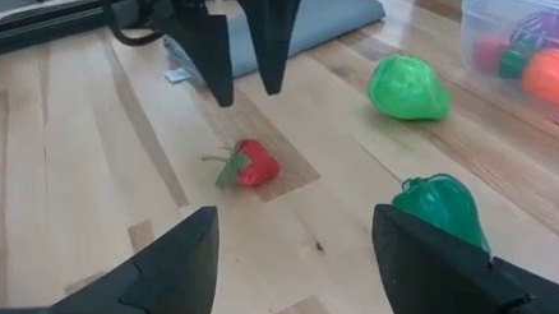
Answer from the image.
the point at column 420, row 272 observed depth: 3.3 inches
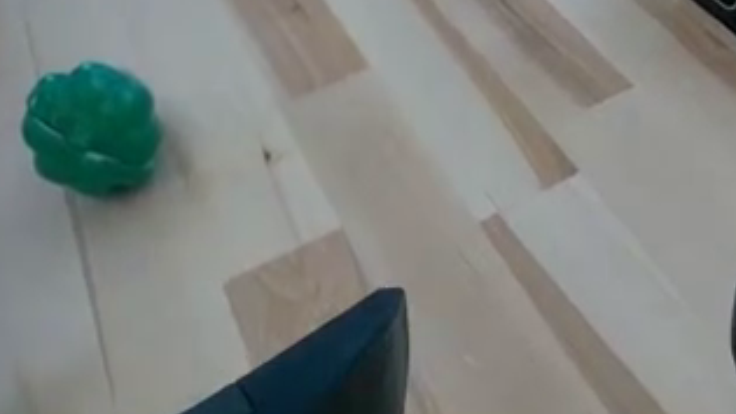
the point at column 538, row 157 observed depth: 11.4 inches
